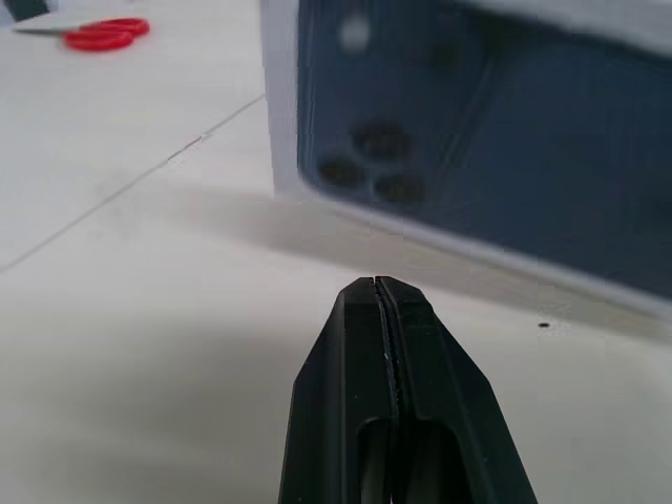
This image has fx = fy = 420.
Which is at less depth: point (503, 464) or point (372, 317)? Point (503, 464).
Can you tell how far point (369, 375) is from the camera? 6.3cm.
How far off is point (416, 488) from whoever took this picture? 6.2cm.
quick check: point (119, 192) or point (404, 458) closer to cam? Point (404, 458).
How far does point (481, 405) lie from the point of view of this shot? 6.1cm.
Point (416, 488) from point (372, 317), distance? 2.8cm.
